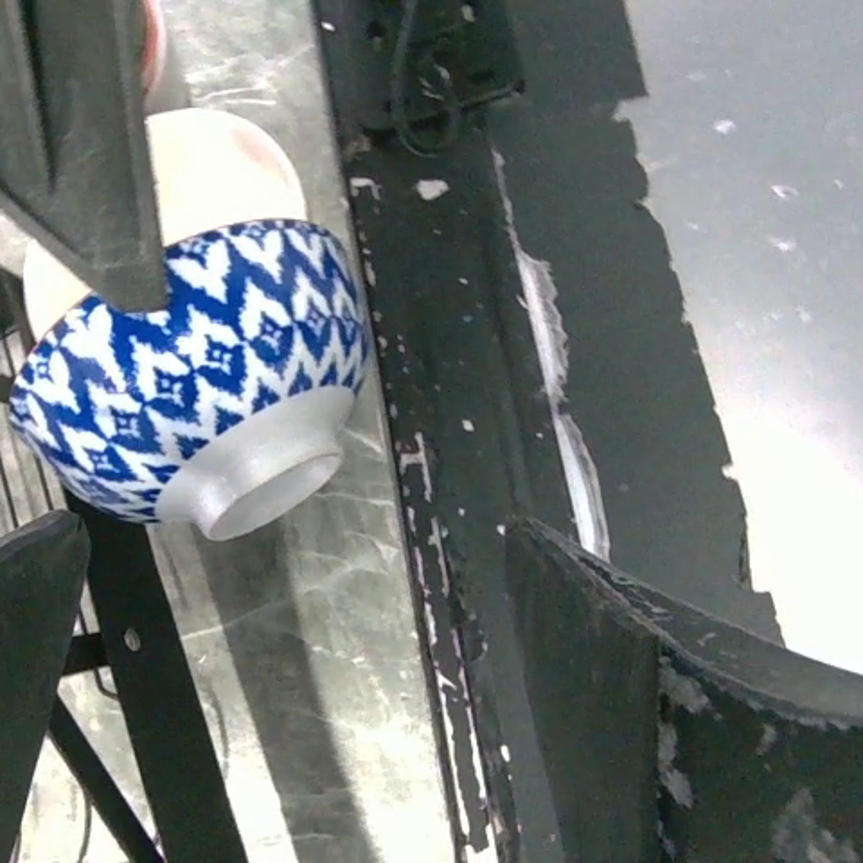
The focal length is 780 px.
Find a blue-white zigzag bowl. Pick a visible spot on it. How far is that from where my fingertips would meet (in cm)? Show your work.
Where the fingertips would meet: pixel (291, 527), depth ≈ 14.9 cm
Blue-white zigzag bowl: pixel (180, 403), depth ≈ 20.0 cm
Ahead = object depth − fingertip depth = 20.0 − 14.9 = 5.1 cm
Right of the fingertips ≈ -3.1 cm
Down from the fingertips ≈ -2.6 cm
Straight-line distance = √(ahead² + right² + down²) = √(5.1² + (-3.1)² + (-2.6)²) = 6.5 cm
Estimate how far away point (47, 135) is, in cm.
17.4
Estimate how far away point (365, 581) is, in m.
0.300
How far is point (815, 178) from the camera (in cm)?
27.4
